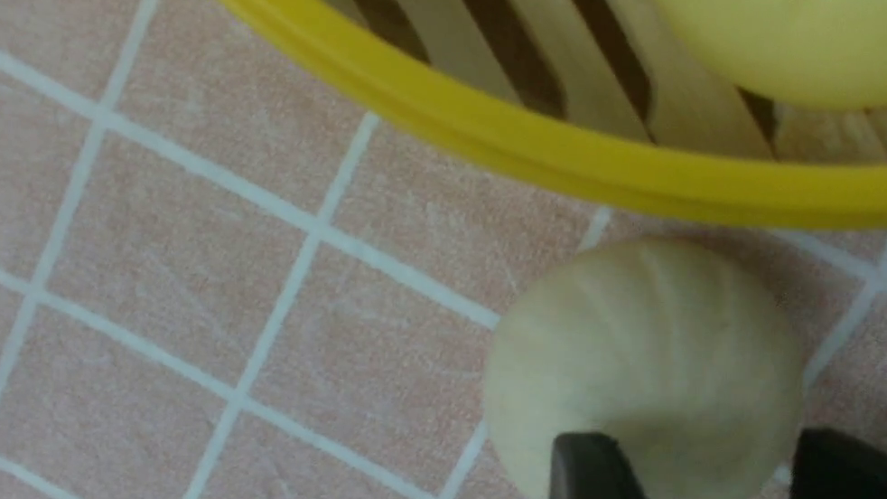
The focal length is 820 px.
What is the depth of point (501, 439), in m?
0.139
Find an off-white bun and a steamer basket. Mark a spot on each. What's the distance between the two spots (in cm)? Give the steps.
Off-white bun: pixel (643, 358), depth ≈ 12.6 cm
Steamer basket: pixel (499, 145), depth ≈ 9.7 cm
Offset in the image plane ≈ 3.9 cm
Depth offset = 12.6 - 9.7 = 2.9 cm
Total distance = √(offset in the image plane² + depth offset²) = √(3.9² + 2.9²) = 4.9 cm
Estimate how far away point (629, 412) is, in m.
0.126
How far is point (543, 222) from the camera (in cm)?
15.3
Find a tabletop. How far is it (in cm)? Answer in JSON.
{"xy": [137, 341], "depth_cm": 16.7}
